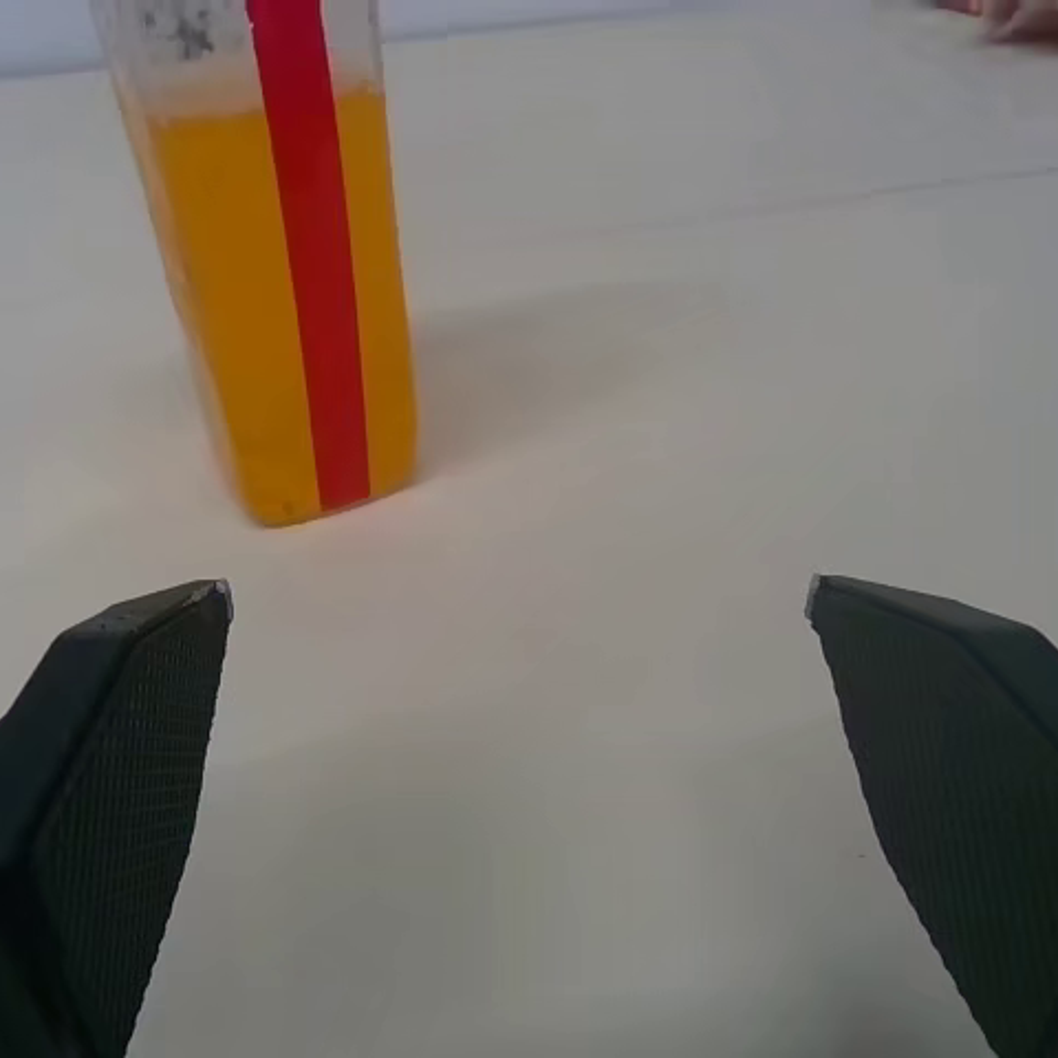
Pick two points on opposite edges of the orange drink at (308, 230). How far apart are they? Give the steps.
True size ≈ 4.5 cm
Opposite edges: (166, 270), (394, 207)
Apparent size = √((394 − 166)² + (270 − 207)²) = 237 px
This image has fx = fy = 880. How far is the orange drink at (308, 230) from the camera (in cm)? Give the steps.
Depth = focal length × true size / apparent size = 880 × 4.5 / 237 = 16.7 cm
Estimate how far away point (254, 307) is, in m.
0.170
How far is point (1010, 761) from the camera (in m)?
0.069
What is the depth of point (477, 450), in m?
0.225
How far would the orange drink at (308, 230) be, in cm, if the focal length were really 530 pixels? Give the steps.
Depth = focal length × true size / apparent size = 530 × 4.5 / 237 = 10.1 cm
